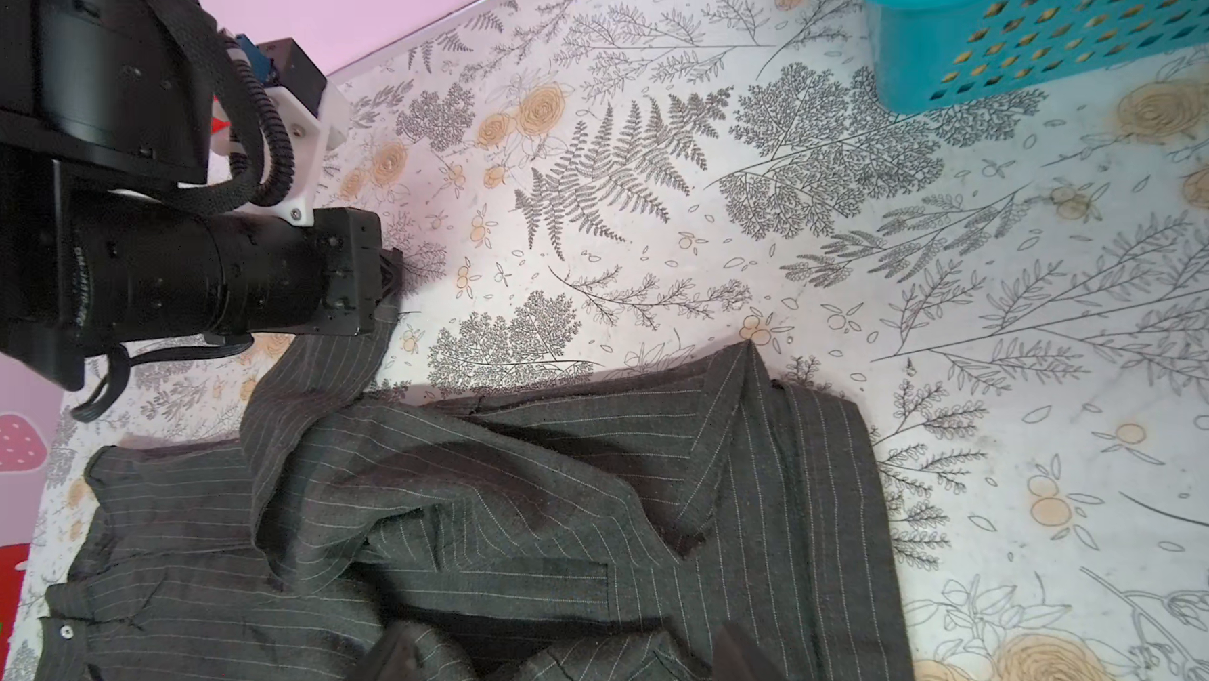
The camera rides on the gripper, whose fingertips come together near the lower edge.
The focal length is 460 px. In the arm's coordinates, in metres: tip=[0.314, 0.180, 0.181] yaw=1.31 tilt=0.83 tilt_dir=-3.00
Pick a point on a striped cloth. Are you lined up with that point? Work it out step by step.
Striped cloth: at (568, 525)
Where the gripper would land if lowered straight down: (679, 577)
Gap right in the image ≈ -0.057 m
Gap up in the image ≈ 0.025 m
Image right, in the arm's axes = (cos(yaw), sin(yaw)) = (cos(1.31), sin(1.31)) = (0.258, 0.966)
Image up, in the arm's axes = (-sin(yaw), cos(yaw)) = (-0.966, 0.258)
Move = gap right × image right + gap up × image up = -0.057 × (0.258, 0.966) + 0.025 × (-0.966, 0.258) = (-0.039, -0.049) m
New position = tip + move = (0.314, 0.180) + (-0.039, -0.049) = (0.275, 0.131) m
Length of the move = √((-0.039)² + (-0.049)²) = 0.063 m
Lined up (within 0.02 m)? 0.063 ≥ 0.02, so no
